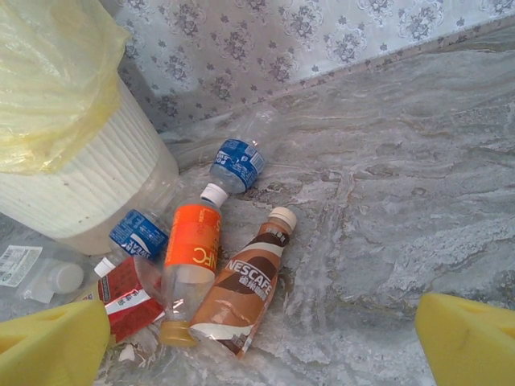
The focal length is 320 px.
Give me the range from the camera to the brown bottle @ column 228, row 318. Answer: ~274mm.
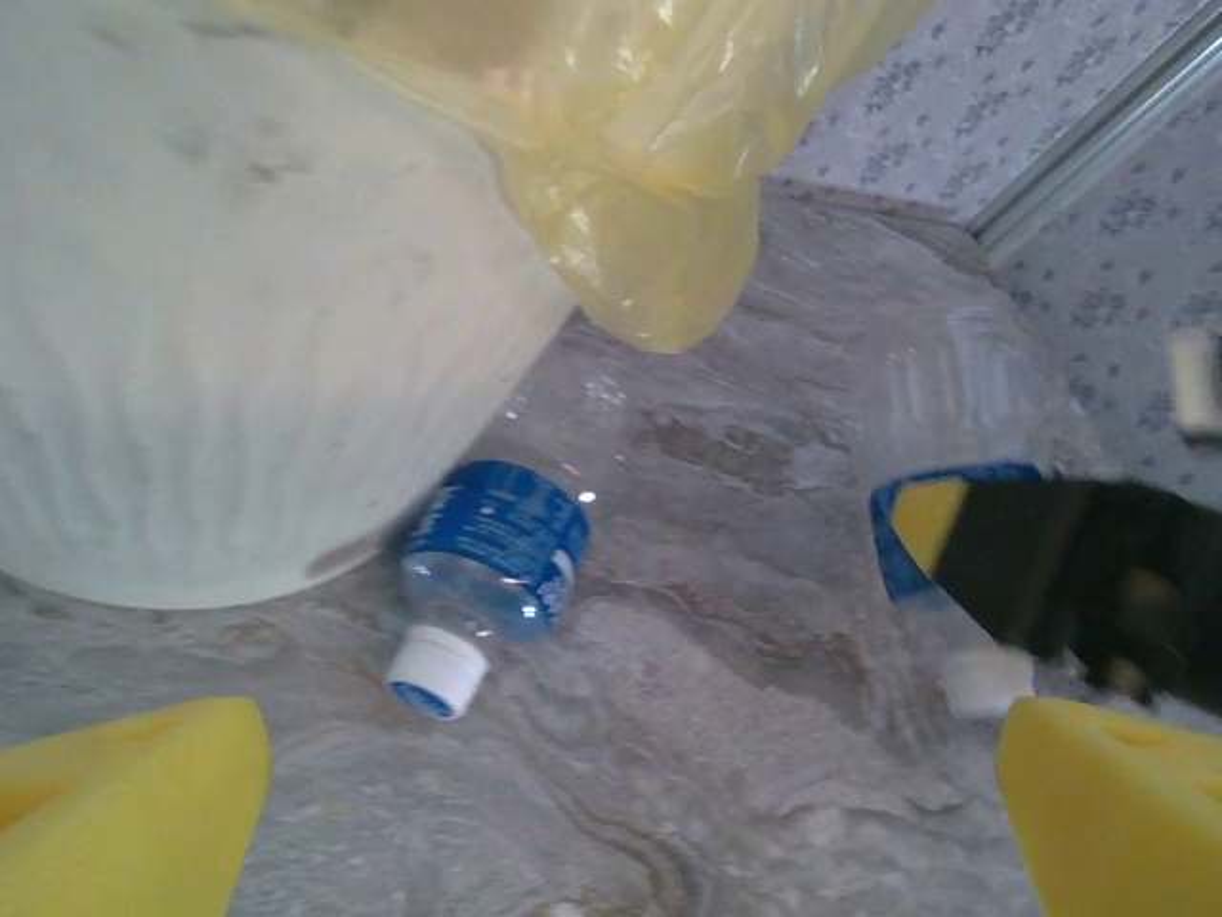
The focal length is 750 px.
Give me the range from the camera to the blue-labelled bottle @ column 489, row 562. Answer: ~265mm.
